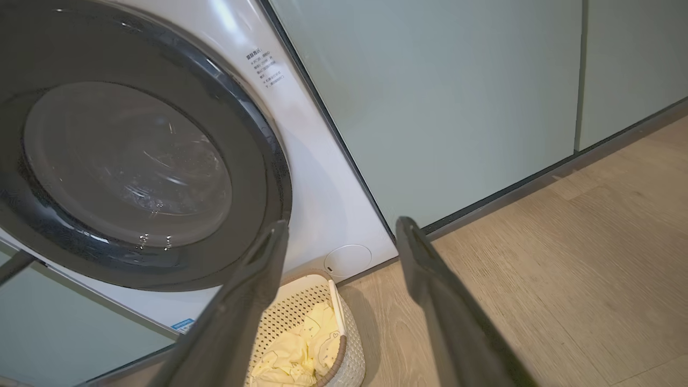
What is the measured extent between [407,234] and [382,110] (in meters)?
0.358

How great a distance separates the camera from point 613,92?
0.475 metres

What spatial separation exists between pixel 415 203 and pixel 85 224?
0.610 meters

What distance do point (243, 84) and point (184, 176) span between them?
193mm

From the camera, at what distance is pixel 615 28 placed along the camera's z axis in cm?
40.2

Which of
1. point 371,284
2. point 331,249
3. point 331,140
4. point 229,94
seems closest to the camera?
point 229,94

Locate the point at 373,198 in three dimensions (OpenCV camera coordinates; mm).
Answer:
(63, 9, 516)

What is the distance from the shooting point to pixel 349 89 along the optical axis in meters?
0.386

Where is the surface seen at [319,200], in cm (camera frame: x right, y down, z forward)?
(-4.0, 1.4, 49.3)

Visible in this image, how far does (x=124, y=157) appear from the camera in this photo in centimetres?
40.7

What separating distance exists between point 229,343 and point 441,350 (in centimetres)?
5.4

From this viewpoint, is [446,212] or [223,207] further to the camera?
[446,212]

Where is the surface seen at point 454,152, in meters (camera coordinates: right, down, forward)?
(0.211, -0.076, 0.488)

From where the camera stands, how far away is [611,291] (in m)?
0.423

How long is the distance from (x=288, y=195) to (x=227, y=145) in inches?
4.53

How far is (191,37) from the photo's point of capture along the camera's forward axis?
315mm

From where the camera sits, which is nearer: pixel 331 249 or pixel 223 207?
pixel 223 207

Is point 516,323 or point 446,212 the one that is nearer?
point 516,323

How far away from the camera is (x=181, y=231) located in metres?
0.490

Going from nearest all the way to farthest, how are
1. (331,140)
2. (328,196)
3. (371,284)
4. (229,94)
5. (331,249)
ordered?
(229,94) → (331,140) → (328,196) → (331,249) → (371,284)

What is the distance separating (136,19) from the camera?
0.273m

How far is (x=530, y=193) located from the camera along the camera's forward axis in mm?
632

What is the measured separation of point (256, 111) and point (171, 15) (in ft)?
0.463
